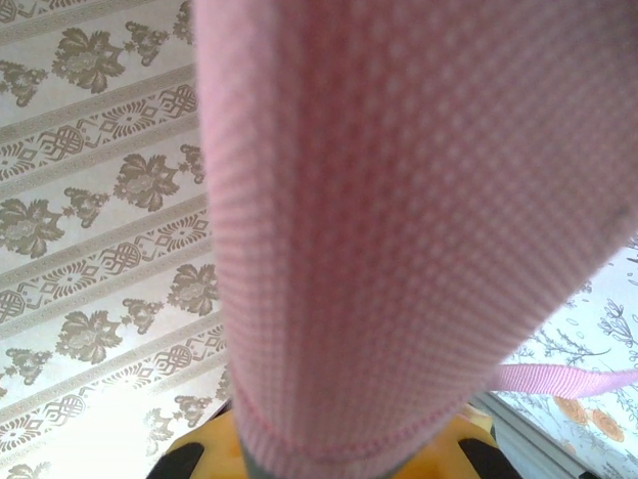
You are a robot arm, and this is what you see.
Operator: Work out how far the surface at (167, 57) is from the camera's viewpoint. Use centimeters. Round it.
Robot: The depth is 45 centimeters.
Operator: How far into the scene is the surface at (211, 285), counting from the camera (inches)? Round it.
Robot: I'd estimate 20 inches.
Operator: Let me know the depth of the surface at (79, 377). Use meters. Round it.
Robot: Depth: 0.48 meters.
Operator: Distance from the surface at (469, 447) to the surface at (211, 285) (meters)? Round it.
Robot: About 0.47 meters, straight-line.
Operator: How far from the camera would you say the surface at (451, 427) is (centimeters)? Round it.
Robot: It's 7 centimeters away.
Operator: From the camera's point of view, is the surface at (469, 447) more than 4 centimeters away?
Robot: Yes.
